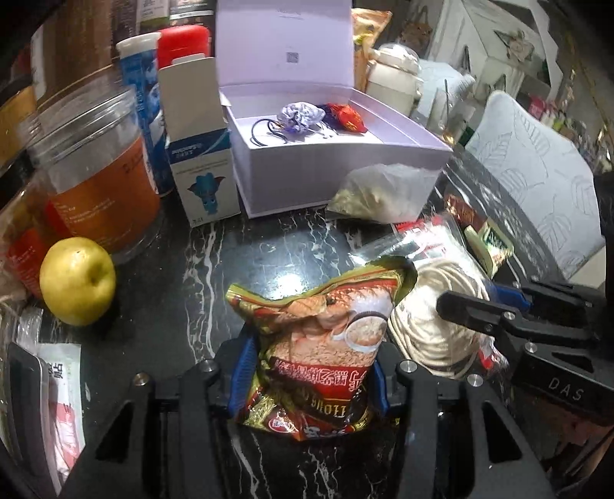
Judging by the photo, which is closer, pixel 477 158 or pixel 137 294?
pixel 137 294

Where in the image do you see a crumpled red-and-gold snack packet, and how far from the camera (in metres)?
(322, 338), 0.078 metres

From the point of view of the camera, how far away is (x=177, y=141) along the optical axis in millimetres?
108

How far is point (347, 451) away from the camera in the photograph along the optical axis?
90 mm

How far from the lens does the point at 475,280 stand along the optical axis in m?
0.134

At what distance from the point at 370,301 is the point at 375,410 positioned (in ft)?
0.128

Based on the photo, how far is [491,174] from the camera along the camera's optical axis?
36.0cm

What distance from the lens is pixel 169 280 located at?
134 mm

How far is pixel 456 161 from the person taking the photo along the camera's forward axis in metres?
0.337

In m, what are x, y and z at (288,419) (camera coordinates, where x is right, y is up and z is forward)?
(-0.007, -0.062, 0.077)

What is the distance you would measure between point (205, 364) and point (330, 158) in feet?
0.497

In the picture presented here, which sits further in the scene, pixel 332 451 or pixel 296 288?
pixel 296 288

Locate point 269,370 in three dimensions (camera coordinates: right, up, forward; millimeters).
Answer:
(-14, -42, 82)

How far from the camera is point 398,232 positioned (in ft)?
0.610

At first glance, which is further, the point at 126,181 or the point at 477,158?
the point at 477,158

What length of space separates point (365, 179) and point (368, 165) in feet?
0.104

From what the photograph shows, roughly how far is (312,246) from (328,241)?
1.3 centimetres

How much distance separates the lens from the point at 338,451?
0.090 meters

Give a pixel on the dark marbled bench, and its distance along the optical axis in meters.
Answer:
(215, 246), 0.156 meters
